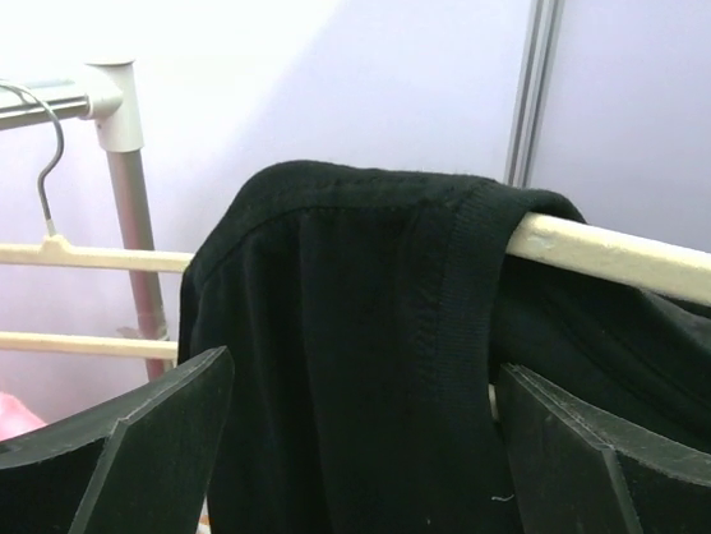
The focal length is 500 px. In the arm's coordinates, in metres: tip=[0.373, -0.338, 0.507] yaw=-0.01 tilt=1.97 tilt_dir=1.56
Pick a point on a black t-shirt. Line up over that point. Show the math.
Black t-shirt: at (358, 326)
Spot straight below the gripper: (362, 366)
Offset right in the image: about -0.001 m
Offset up in the image: about 0.003 m
Image right, in the arm's axes = (cos(yaw), sin(yaw)) = (cos(-0.01), sin(-0.01)) = (1.000, -0.010)
Image up, in the arm's axes = (-sin(yaw), cos(yaw)) = (0.010, 1.000)
Move = offset right * image right + offset up * image up = -0.001 * (1.000, -0.010) + 0.003 * (0.010, 1.000) = (-0.001, 0.003) m
Target = tip + move = (0.373, -0.338) + (-0.001, 0.003) = (0.372, -0.335) m
Distance to move = sqrt((-0.001)^2 + 0.003^2) = 0.003 m
Lined up already (within 0.02 m)? 0.003 < 0.02, so yes
